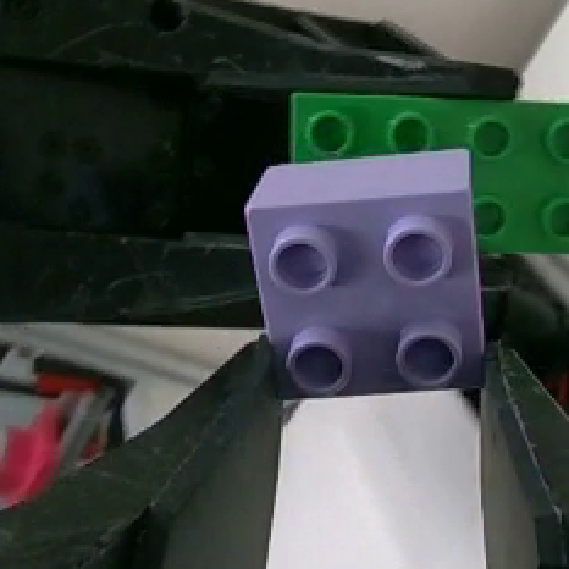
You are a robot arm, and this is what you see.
Q1. From the viewpoint of someone facing the lens, which side is the purple lego @ <360, 240> on when compared to the green lego @ <533, 147>, left or right?
A1. right

Q2. Which direction, as seen by the camera, would carry the green lego @ <533, 147> away from the purple lego @ <360, 240> rather than toward it: left or right?
A2. right

Q3. Picture a shutter sliding down over the image from the top. Which gets covered first: the purple lego @ <360, 240> or the green lego @ <533, 147>?
A3. the green lego

